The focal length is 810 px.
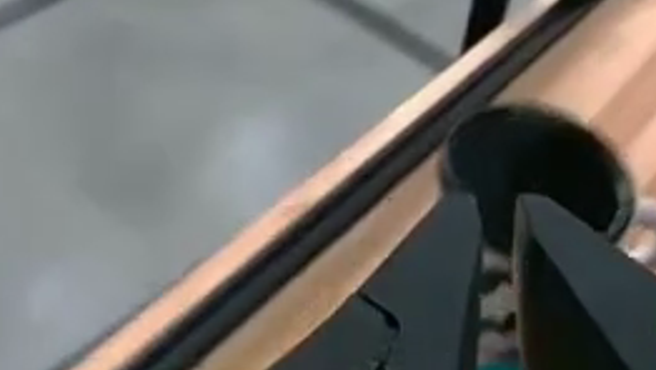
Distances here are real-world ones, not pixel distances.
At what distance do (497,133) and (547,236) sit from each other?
0.341 meters

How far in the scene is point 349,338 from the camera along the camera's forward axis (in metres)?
0.069

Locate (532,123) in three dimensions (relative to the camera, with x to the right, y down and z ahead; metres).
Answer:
(0.110, -0.033, 0.425)

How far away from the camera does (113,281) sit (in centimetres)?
148.5

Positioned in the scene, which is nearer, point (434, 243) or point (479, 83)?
point (434, 243)

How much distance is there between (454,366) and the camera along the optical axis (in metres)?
0.064

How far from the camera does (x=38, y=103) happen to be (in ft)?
5.728

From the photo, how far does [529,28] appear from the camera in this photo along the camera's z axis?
1.992 ft

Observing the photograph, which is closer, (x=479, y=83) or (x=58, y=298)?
(x=479, y=83)

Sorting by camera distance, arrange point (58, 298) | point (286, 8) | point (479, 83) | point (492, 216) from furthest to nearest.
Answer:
point (286, 8) > point (58, 298) > point (479, 83) > point (492, 216)

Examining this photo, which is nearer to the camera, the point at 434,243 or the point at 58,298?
the point at 434,243

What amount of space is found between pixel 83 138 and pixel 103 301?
1.258 ft

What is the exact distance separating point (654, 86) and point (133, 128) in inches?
50.88

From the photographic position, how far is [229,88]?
178.5 cm

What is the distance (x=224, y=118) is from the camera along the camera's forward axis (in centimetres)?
173.1

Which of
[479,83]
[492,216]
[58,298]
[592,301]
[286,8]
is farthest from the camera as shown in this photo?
[286,8]

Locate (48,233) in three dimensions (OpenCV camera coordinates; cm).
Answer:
(-49.2, 8.2, 154.4)

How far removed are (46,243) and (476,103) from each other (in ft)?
3.800

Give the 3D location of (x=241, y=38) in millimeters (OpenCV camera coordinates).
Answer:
(-195, -342, 1897)

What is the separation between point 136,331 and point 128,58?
148.5 centimetres

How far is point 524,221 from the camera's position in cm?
9.5

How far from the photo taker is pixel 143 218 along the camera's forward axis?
61.81 inches

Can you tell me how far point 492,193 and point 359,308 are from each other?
333 mm
